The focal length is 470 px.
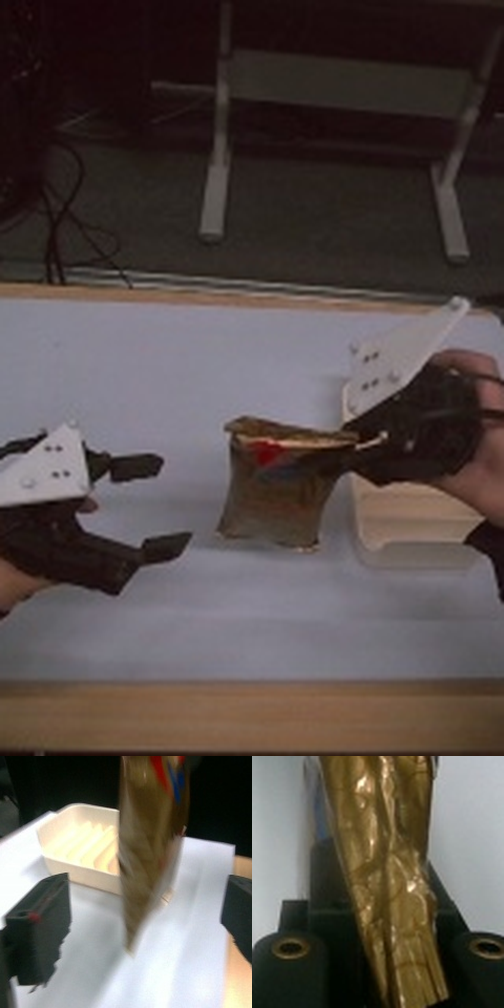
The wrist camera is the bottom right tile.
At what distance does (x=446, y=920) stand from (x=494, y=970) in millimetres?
14

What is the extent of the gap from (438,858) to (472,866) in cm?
2.8

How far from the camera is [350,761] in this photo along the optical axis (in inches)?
3.21

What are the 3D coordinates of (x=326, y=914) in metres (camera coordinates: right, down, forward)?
(-0.009, 0.006, 0.081)

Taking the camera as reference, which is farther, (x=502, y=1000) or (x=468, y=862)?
(x=468, y=862)

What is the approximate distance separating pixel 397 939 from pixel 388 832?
1.8 cm

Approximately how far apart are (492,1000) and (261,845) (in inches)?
11.99

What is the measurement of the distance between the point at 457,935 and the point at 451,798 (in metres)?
0.324

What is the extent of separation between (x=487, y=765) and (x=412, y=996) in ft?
1.199

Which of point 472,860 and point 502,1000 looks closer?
point 502,1000

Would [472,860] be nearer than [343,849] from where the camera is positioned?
No

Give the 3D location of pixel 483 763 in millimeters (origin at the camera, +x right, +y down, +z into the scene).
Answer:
(89, -102, 410)

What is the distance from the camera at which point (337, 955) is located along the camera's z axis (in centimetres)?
8.2

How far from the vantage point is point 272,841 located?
35.2 cm

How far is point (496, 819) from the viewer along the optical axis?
1.293 feet

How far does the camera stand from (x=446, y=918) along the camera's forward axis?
0.085 m

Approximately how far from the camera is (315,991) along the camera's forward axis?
65 millimetres

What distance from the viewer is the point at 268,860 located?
346 millimetres

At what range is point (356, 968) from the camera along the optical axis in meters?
0.082

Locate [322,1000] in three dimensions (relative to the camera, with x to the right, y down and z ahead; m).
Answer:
(-0.008, 0.016, 0.064)

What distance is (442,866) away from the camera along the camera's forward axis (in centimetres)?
37.2
